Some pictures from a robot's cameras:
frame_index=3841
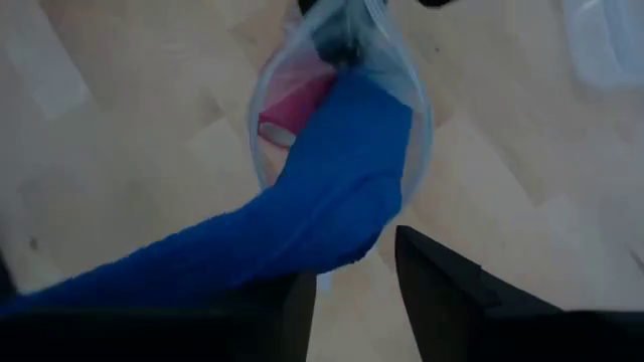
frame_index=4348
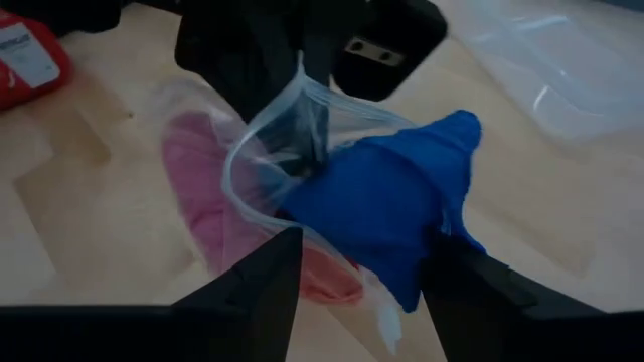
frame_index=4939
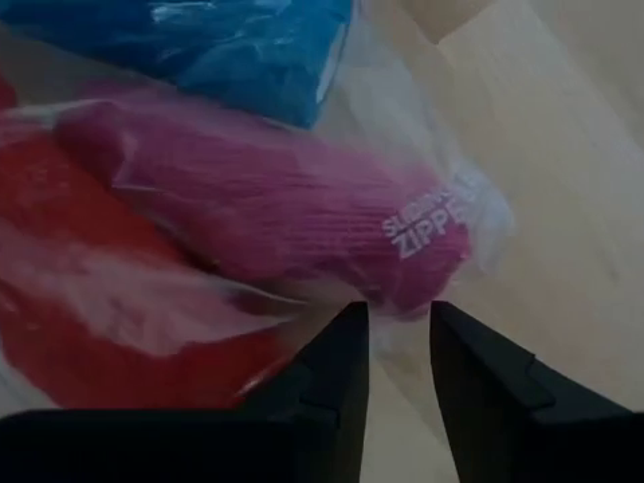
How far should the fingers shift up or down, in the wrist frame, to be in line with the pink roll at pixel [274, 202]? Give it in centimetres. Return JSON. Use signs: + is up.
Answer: {"up_cm": 2.7}
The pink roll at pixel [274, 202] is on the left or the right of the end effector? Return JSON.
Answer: {"estimate": "left"}
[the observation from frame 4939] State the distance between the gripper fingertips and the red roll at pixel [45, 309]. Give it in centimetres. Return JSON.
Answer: {"estimate_cm": 9.0}
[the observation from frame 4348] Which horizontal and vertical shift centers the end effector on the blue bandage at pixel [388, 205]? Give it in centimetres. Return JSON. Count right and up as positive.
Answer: {"right_cm": 0.7, "up_cm": 1.7}
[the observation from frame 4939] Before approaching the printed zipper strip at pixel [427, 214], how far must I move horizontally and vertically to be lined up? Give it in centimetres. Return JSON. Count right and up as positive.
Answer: {"right_cm": 0.7, "up_cm": 2.4}
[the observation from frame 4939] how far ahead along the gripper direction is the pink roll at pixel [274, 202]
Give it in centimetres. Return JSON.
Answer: {"estimate_cm": 1.2}
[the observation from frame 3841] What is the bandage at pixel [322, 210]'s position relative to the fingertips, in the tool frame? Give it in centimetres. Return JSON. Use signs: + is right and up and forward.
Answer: {"right_cm": -1.1, "up_cm": 1.8, "forward_cm": -1.7}
